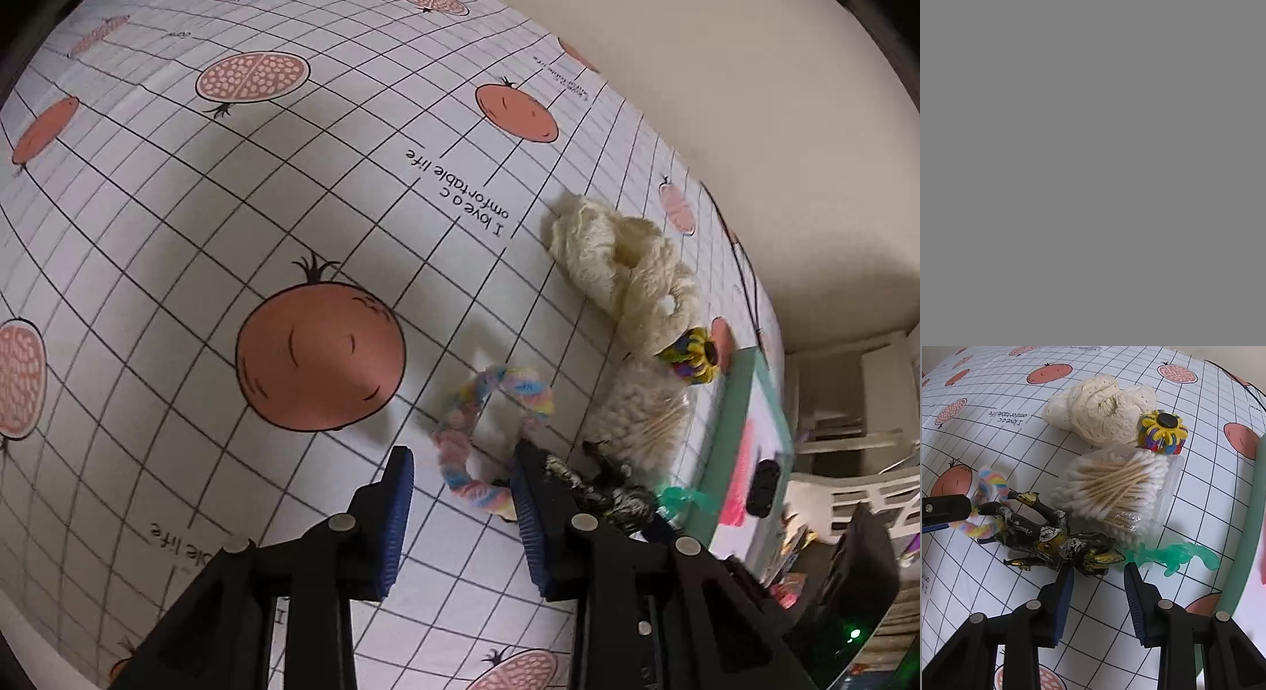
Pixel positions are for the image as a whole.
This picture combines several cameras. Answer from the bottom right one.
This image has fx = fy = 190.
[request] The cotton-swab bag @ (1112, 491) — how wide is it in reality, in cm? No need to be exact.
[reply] about 7 cm
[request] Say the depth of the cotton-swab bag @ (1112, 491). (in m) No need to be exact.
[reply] about 0.14 m
